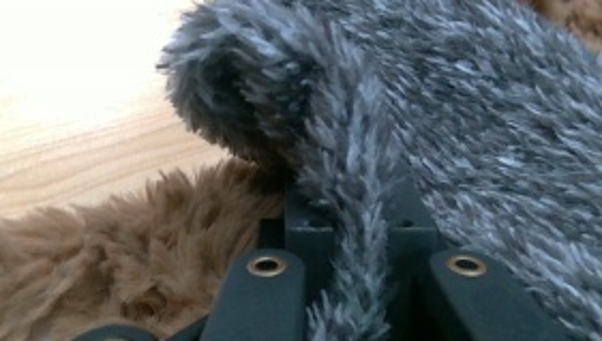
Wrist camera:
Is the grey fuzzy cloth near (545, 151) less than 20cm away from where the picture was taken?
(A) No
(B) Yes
B
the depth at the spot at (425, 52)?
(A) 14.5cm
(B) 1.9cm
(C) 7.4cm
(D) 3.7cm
A
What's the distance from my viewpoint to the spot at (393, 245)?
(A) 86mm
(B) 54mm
A
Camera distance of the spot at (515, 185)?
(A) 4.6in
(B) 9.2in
A
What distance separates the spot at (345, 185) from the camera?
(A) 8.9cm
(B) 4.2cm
A
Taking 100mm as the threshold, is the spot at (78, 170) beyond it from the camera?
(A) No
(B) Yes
B
